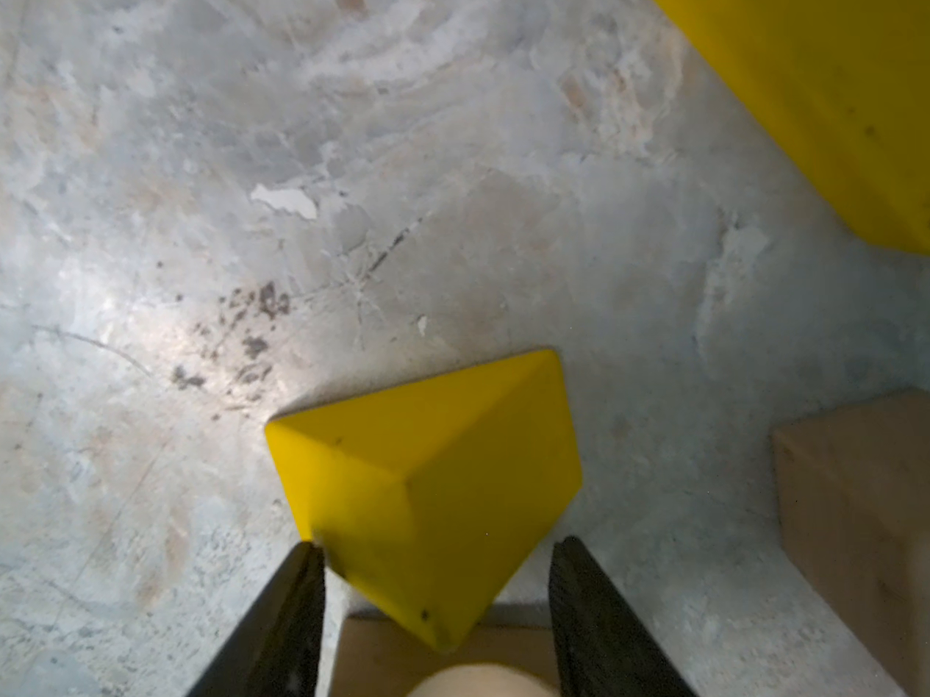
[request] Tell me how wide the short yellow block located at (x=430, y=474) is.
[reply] 0.050 meters
